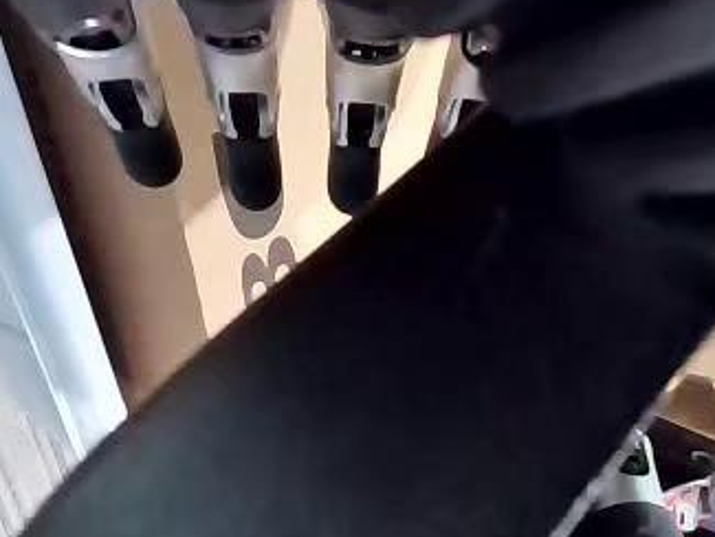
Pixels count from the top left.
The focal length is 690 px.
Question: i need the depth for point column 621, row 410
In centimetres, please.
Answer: 6.4

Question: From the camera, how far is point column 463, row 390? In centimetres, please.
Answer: 6.4

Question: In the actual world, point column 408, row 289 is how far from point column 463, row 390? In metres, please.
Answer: 0.012

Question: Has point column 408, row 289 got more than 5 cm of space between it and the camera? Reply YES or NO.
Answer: YES

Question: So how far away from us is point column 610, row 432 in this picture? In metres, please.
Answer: 0.062

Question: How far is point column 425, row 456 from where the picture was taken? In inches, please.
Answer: 2.4

